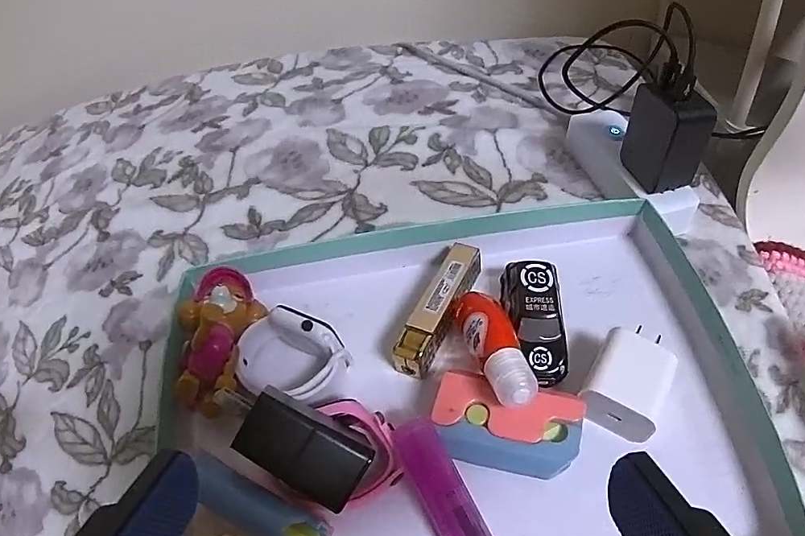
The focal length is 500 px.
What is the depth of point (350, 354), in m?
0.261
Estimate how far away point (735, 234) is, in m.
0.297
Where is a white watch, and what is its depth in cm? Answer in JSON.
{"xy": [270, 342], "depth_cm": 24.7}
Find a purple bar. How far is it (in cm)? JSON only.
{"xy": [454, 516], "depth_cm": 19.1}
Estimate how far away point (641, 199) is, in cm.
27.8
